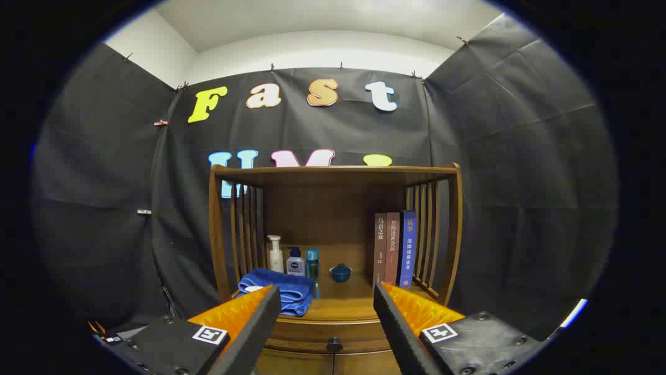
From where the picture was taken, the single dark knob at 334,344 is about three hundred twenty-one millimetres away.
From where the picture was taken, the cabinet at 335,230 is about seven hundred thirty-five millimetres away.
From where the picture was taken, the countertop at 348,307 is about four hundred twenty-five millimetres away.
From where the picture was taken, the spot at pixel 477,294 is about six hundred ninety-two millimetres away.
From where the picture was taken, the spot at pixel 333,132 is about one thousand two hundred eighty-two millimetres away.
From where the picture was taken, the spot at pixel 424,294 is about four hundred fifty-eight millimetres away.
Relative to the camera, the spot at pixel 289,328 sits at a depth of three hundred forty-one millimetres.
The nearer to the camera, of the spot at pixel 219,166 and the spot at pixel 433,160, is the spot at pixel 219,166.
